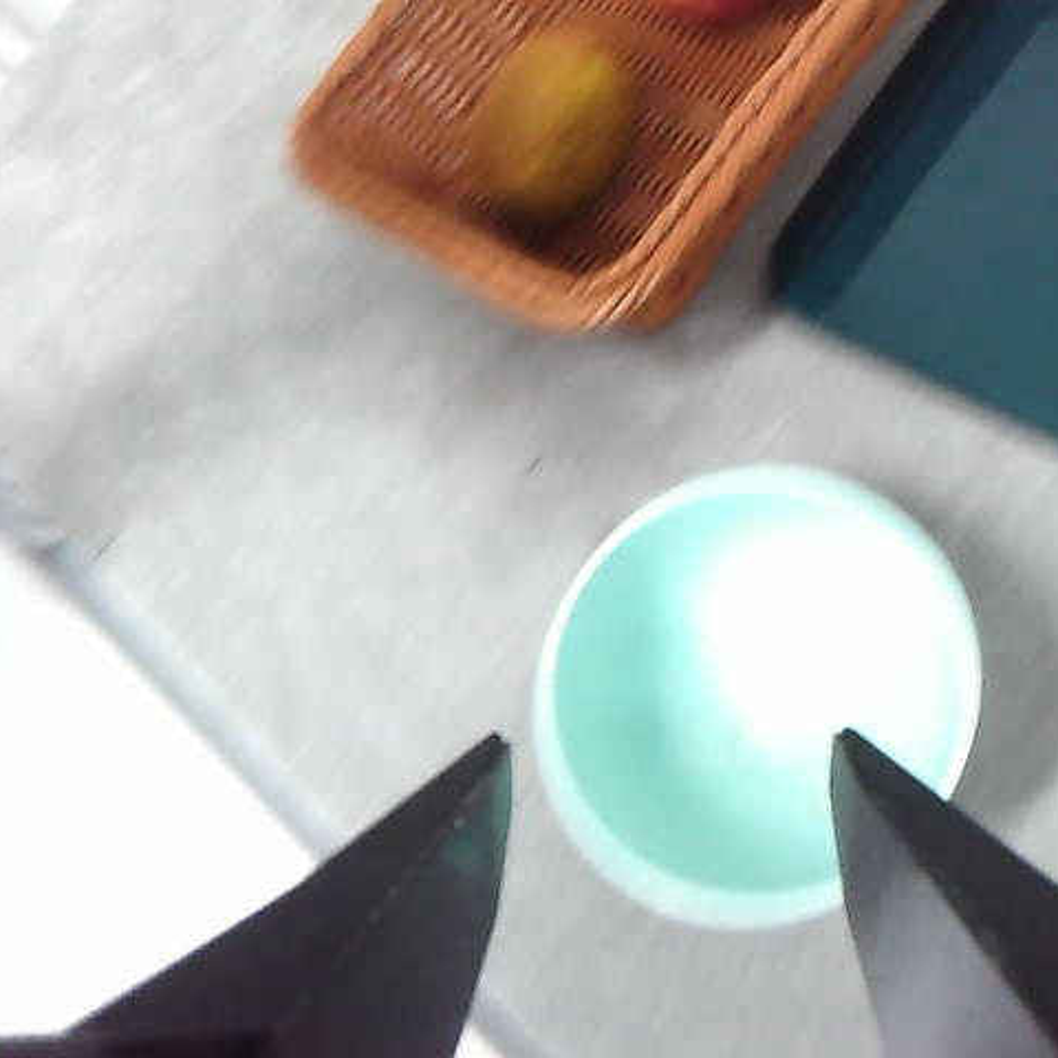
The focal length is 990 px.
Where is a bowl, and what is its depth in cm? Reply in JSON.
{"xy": [768, 611], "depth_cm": 32.7}
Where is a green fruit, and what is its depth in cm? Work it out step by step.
Location: (552, 122)
Endpoints: (495, 204), (610, 51)
Apparent size = sqrt((610 - 495)^2 + (204 - 51)^2) = 191 px
True size ≈ 7.0 cm
Depth = focal length * true size / apparent size = 990 * 7.0 / 191 = 36.3 cm
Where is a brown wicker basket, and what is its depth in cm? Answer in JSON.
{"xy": [415, 98], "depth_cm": 42.1}
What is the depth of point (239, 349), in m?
0.458
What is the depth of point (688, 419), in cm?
36.3
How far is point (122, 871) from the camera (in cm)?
38.1
